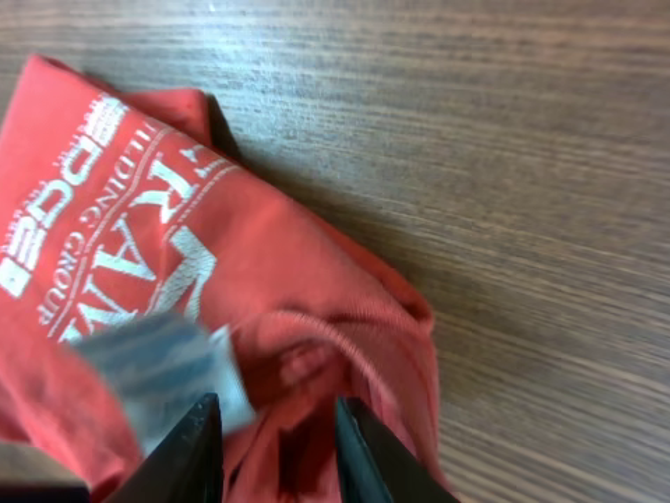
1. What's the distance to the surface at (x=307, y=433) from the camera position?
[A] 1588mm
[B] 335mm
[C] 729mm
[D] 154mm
D
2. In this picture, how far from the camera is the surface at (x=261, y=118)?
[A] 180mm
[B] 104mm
A
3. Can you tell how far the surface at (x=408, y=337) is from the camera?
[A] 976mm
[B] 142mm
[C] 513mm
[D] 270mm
B
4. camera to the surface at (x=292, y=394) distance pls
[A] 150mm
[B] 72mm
A
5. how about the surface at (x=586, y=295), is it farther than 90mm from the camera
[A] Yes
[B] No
A
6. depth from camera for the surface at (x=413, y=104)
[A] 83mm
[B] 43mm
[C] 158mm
C
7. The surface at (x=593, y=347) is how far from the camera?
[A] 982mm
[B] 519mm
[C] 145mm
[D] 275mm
C
